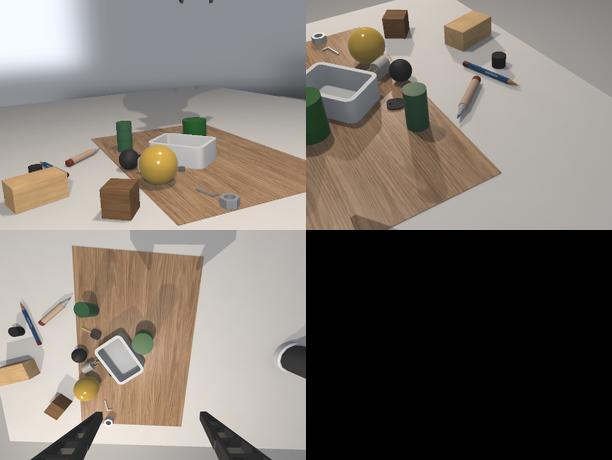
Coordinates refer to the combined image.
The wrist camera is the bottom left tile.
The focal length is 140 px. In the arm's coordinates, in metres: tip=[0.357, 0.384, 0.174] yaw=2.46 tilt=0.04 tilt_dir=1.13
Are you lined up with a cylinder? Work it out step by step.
Cylinder: pixel (143, 342)
Going straight down, the gripper lands at: (150, 341)
Offset right in the image ≈ -0.018 m
Offset up in the image ≈ -0.002 m
Image right, in the arm's axes = (cos(yaw), sin(yaw)) = (cos(2.46), sin(2.46)) = (-0.777, 0.630)
Image up, in the arm's axes = (-sin(yaw), cos(yaw)) = (-0.630, -0.777)
Move = offset right × image right + offset up × image up = -0.018 × (-0.777, 0.630) + (-0.002) × (-0.630, -0.777) = (0.015, -0.010) m
Goal = tip + move = (0.357, 0.384) + (0.015, -0.010) = (0.372, 0.374) m
Distance to move = √(0.015² + (-0.010)²) = 0.018 m
Lined up (within 0.02 m)? 0.018 < 0.02, so yes
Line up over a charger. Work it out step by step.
Charger: pixel (89, 366)
Going straight down, the gripper lands at: (150, 341)
Offset right in the image ≈ -0.166 m
Offset up in the image ≈ -0.077 m
Image right, in the arm's axes = (cos(yaw), sin(yaw)) = (cos(2.46), sin(2.46)) = (-0.777, 0.630)
Image up, in the arm's axes = (-sin(yaw), cos(yaw)) = (-0.630, -0.777)
Move = offset right × image right + offset up × image up = -0.166 × (-0.777, 0.630) + (-0.077) × (-0.630, -0.777) = (0.177, -0.045) m
Goal = tip + move = (0.357, 0.384) + (0.177, -0.045) = (0.534, 0.339) m
Distance to move = √(0.177² + (-0.045)²) = 0.183 m
Lined up to begin with (within 0.02 m)? 0.183 ≥ 0.02, so no
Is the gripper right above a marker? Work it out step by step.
Marker: pixel (53, 312)
Going straight down, the gripper lands at: (150, 341)
Offset right in the image ≈ -0.253 m
Offset up in the image ≈ 0.065 m
Image right, in the arm's axes = (cos(yaw), sin(yaw)) = (cos(2.46), sin(2.46)) = (-0.777, 0.630)
Image up, in the arm's axes = (-sin(yaw), cos(yaw)) = (-0.630, -0.777)
Move = offset right × image right + offset up × image up = -0.253 × (-0.777, 0.630) + 0.065 × (-0.630, -0.777) = (0.156, -0.210) m
Goal = tip + move = (0.357, 0.384) + (0.156, -0.210) = (0.513, 0.174) m
Distance to move = √(0.156² + (-0.210)²) = 0.262 m
Lined up (within 0.02 m)? 0.262 ≥ 0.02, so no
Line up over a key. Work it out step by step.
Key: pixel (94, 333)
Going straight down, the gripper lands at: (150, 341)
Offset right in the image ≈ -0.158 m
Offset up in the image ≈ 0.009 m
Image right, in the arm's axes = (cos(yaw), sin(yaw)) = (cos(2.46), sin(2.46)) = (-0.777, 0.630)
Image up, in the arm's axes = (-sin(yaw), cos(yaw)) = (-0.630, -0.777)
Move = offset right × image right + offset up × image up = -0.158 × (-0.777, 0.630) + 0.009 × (-0.630, -0.777) = (0.117, -0.107) m
Goal = tip + move = (0.357, 0.384) + (0.117, -0.107) = (0.474, 0.277) m
Distance to move = √(0.117² + (-0.107)²) = 0.159 m
Lined up to begin with (within 0.02 m)? 0.159 ≥ 0.02, so no
